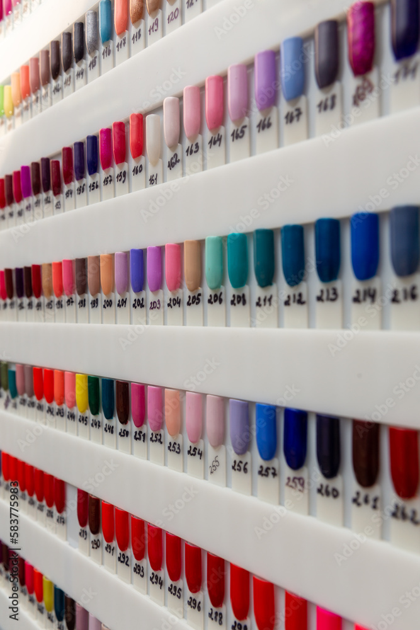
width of the glossy nail polish sample @ 326,53:
0.4 inches
the purple nail swatch @ 266,79 z-depth:
14.5 inches
real length of the navy blue nail swatch @ 364,244:
1.0 inches
width of the navy blue nail swatch @ 364,244 in scene:
0.4 inches
physical length of the purple nail swatch @ 266,79:
1.0 inches
longest side of the teal nail swatch @ 264,257:
0.9 inches
the glossy nail polish sample @ 326,53 major axis length:
1.0 inches
the purple nail swatch @ 266,79 - width:
0.4 inches
